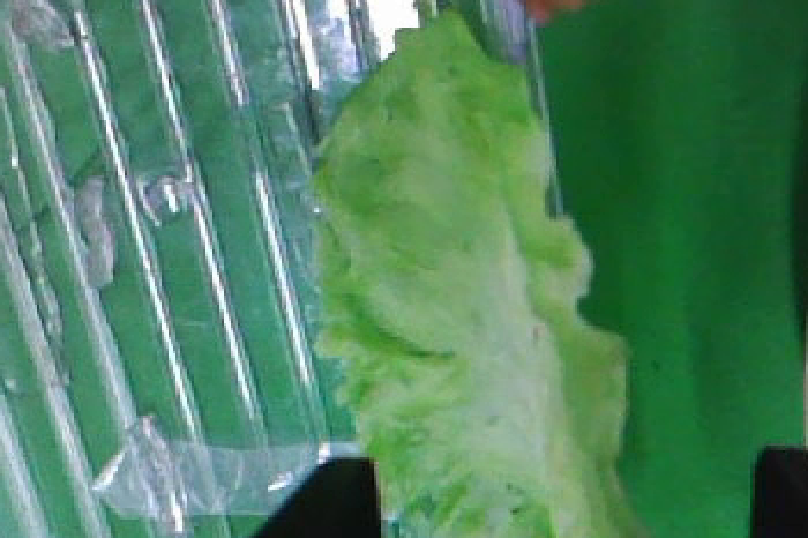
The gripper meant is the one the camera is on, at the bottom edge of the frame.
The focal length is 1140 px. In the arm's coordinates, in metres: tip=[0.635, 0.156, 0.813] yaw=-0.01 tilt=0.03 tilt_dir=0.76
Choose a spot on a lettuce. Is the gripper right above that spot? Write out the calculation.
Lettuce: pixel (483, 391)
Spot straight below the gripper: (557, 535)
Gap right in the picture ≈ -0.010 m
Gap up in the picture ≈ -0.021 m (as if seen from straight overhead; perspective puts the point's pixel above the landing spot)
Picture right, in the arm's axes = (cos(yaw), sin(yaw)) = (cos(-0.01), sin(-0.01)) = (1.000, -0.010)
Picture up, in the arm's axes = (-sin(yaw), cos(yaw)) = (0.010, 1.000)
Move = gap right · picture right + gap up · picture up = -0.010 · (1.000, -0.010) + (-0.021) · (0.010, 1.000) = (-0.010, -0.021) m
Goal = tip + move = (0.635, 0.156) + (-0.010, -0.021) = (0.625, 0.135) m
Length of the move = √((-0.010)² + (-0.021)²) = 0.023 m
Lined up (within 0.02 m)? 0.023 ≥ 0.02, so no
